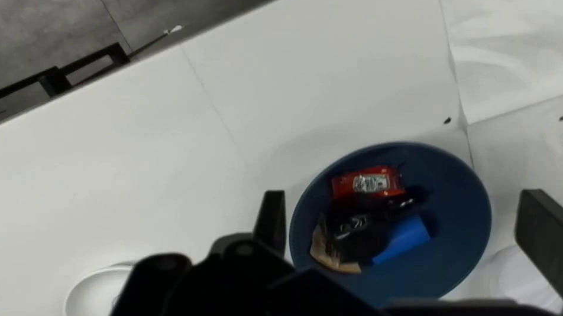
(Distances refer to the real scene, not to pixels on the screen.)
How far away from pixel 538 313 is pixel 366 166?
0.31m

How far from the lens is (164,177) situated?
414 millimetres

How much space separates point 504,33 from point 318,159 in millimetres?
196

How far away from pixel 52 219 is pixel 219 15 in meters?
0.91

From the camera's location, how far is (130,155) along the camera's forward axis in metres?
0.40

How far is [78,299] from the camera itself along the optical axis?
1.483 ft

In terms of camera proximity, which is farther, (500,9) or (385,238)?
(385,238)

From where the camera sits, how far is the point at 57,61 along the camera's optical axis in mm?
1281

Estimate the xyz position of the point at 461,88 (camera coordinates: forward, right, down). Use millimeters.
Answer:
(374, 161, -62)

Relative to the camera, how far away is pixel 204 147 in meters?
0.40

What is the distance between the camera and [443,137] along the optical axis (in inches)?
15.60

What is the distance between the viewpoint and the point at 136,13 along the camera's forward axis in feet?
4.00

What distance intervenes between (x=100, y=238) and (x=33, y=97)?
3.362ft

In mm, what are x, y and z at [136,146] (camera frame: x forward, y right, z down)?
(401, -128, -11)

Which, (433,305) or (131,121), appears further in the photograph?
(131,121)

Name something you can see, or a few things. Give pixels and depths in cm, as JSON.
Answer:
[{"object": "red packet", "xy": [369, 183], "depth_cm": 39.5}]

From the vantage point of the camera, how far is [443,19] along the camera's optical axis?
1.147ft

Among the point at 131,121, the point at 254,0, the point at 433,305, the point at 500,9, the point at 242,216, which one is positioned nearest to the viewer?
the point at 433,305
